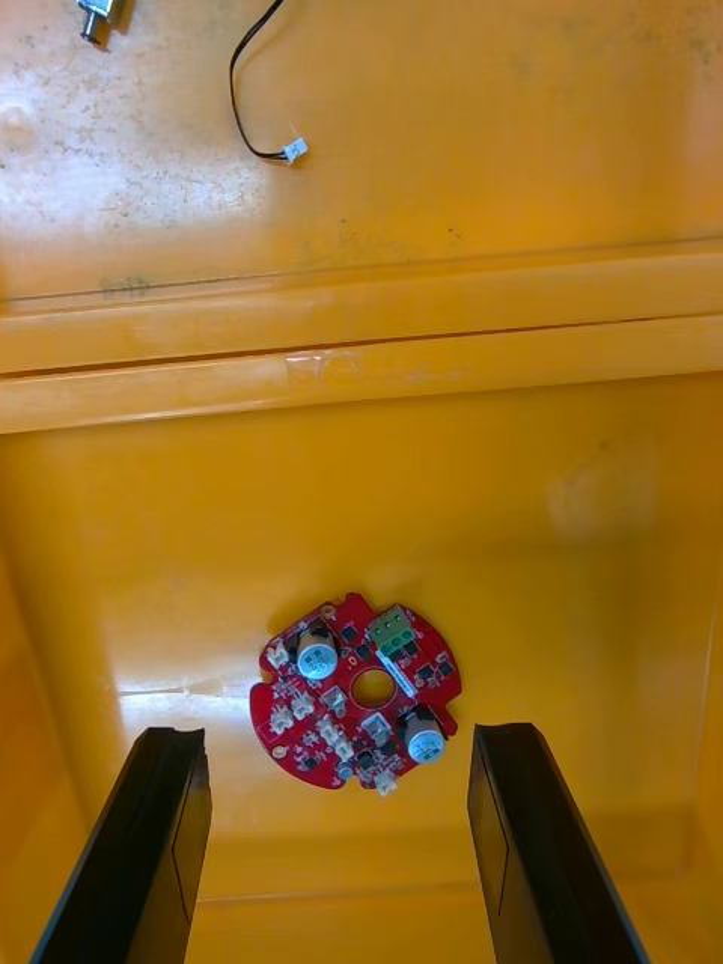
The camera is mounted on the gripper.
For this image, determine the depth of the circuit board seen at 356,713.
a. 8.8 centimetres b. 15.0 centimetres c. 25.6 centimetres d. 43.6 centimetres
c.
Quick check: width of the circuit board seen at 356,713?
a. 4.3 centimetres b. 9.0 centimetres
b.
